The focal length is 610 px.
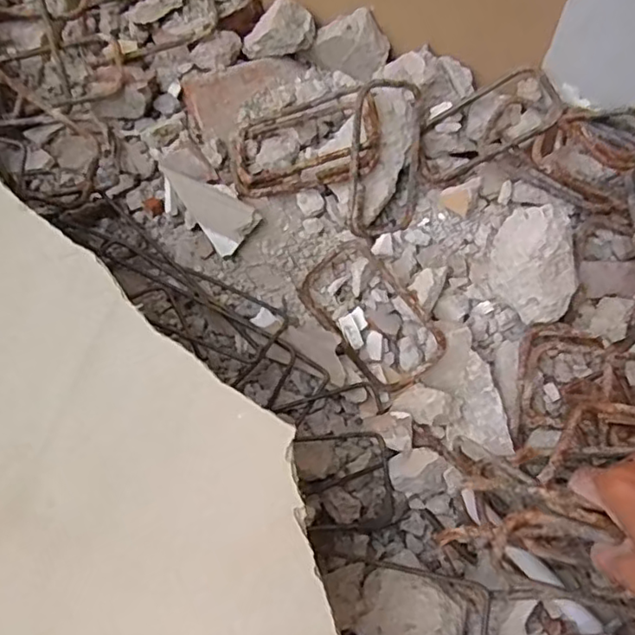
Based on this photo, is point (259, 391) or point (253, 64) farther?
point (253, 64)

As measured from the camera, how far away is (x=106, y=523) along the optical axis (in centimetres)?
38.5

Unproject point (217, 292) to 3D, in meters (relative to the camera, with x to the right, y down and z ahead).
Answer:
(-0.099, -0.024, 0.608)

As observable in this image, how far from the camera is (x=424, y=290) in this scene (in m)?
0.585

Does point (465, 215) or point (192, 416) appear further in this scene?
point (465, 215)

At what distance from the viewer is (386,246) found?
24.57 inches

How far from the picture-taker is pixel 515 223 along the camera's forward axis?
56.1cm

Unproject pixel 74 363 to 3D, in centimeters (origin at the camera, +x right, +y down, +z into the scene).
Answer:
(-16.2, 3.1, 40.9)

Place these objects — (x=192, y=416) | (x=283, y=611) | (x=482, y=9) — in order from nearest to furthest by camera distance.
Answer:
1. (x=283, y=611)
2. (x=192, y=416)
3. (x=482, y=9)

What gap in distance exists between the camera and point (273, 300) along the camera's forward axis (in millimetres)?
616

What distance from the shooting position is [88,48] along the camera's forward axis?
68.6cm

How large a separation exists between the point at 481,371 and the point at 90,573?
36.1 cm

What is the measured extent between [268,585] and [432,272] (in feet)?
1.100

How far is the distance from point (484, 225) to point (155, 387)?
398 mm

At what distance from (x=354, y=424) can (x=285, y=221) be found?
22.0 centimetres

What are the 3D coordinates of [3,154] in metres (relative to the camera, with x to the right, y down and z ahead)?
(-0.333, -0.173, 0.652)

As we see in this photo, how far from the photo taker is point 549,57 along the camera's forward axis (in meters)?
0.632

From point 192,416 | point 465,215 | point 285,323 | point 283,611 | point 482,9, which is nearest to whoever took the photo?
point 283,611

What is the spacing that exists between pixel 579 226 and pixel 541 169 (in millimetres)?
83

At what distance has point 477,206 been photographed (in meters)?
0.645

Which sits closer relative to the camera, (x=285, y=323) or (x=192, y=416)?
(x=192, y=416)

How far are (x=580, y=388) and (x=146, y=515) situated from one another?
1.274 ft

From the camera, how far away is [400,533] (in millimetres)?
539
